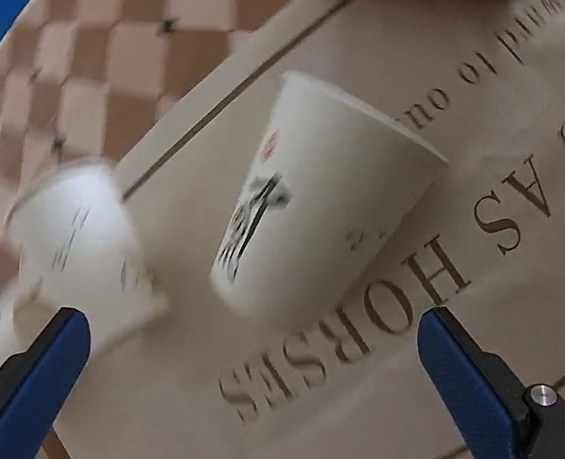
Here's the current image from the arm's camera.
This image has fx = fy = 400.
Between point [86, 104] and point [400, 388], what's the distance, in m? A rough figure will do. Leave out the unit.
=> 0.28
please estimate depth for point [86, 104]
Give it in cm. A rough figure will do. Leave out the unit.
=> 26
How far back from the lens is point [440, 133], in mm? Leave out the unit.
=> 183
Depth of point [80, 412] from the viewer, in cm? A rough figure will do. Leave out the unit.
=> 26
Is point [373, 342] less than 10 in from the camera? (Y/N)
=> Y
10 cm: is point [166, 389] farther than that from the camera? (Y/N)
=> Y
